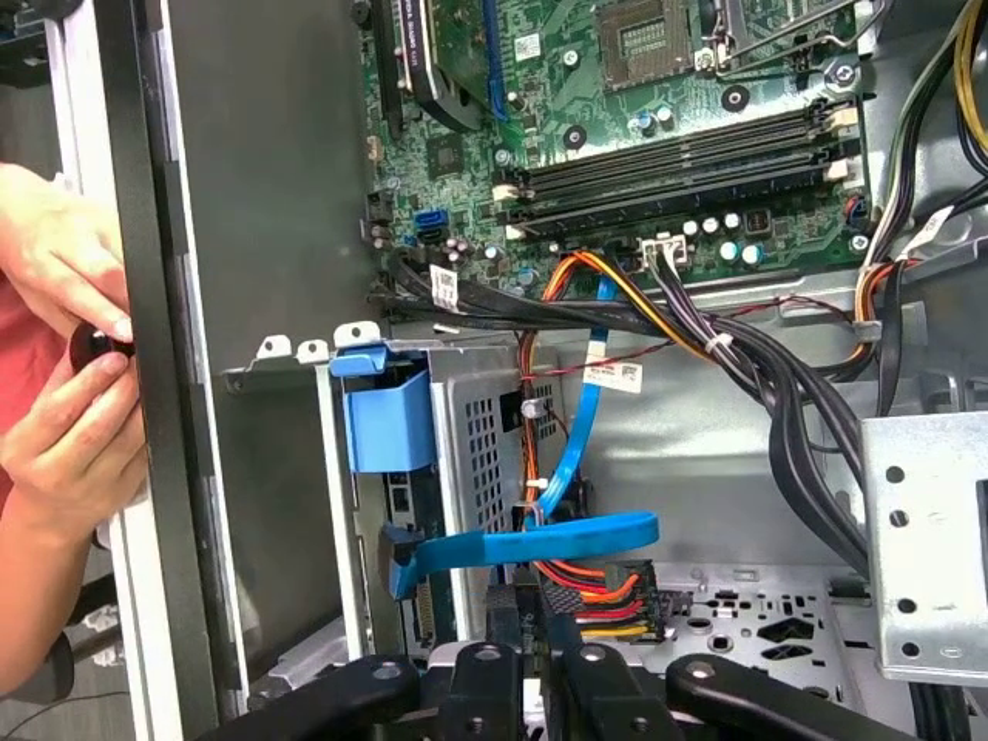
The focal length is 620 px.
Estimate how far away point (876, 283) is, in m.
0.242
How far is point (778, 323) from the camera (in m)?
0.283
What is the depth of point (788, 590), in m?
0.288
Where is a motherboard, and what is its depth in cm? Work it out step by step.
Position in the image: (541, 130)
Edge pixels: (368, 148), (863, 148)
Apparent span = 863 - 368 = 495 px
Actual span ≈ 24.4 cm
Distance = focal length × actual span / apparent span = 620 × 24.4 / 495 = 30.6 cm
